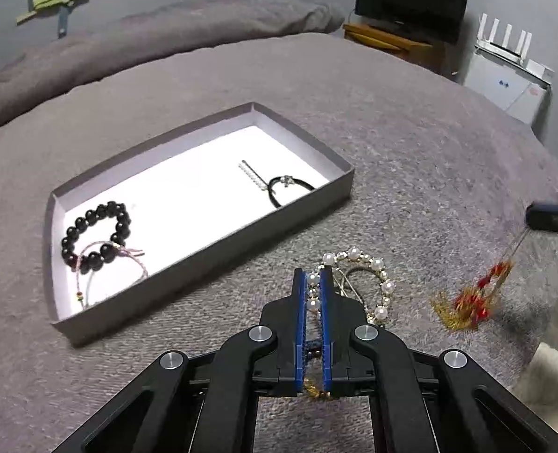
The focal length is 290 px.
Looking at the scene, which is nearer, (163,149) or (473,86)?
(163,149)

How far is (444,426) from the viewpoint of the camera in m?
0.051

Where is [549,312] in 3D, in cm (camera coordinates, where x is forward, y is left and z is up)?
(19.0, -27.7, -9.9)

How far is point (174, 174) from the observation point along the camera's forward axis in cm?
31.2

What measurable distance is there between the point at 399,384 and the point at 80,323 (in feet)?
0.677

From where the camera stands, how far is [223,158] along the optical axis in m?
0.330

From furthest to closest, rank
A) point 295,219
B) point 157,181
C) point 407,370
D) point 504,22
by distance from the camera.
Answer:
point 504,22
point 157,181
point 295,219
point 407,370

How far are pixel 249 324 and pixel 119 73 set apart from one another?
75.6 cm

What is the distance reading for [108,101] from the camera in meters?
0.489

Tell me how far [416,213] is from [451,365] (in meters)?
0.233

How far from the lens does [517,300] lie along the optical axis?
0.206m

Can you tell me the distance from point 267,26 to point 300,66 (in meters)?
0.351

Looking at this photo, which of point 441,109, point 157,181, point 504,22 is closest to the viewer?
point 157,181

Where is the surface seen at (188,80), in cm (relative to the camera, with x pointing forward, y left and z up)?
(52.7, 19.8, 29.9)

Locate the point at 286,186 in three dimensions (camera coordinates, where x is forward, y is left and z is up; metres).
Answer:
(0.289, -0.007, 0.040)

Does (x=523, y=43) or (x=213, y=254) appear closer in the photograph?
(x=213, y=254)

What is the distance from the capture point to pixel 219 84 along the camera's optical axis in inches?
19.68

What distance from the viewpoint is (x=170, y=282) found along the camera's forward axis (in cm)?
19.6

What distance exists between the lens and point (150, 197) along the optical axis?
0.288 m

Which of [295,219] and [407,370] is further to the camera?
[295,219]

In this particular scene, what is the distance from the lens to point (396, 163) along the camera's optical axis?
12.30 inches

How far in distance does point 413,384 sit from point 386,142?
0.338m

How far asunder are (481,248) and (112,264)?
0.364m
